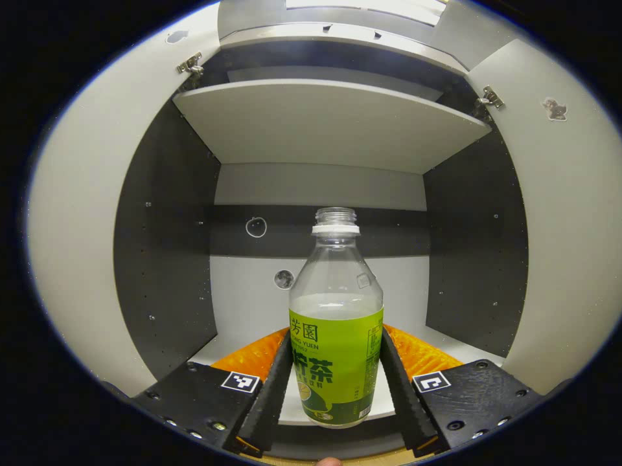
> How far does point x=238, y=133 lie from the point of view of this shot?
Approximately 30 cm
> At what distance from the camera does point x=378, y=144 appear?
Approximately 32 cm
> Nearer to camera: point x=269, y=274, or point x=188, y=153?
Point x=188, y=153
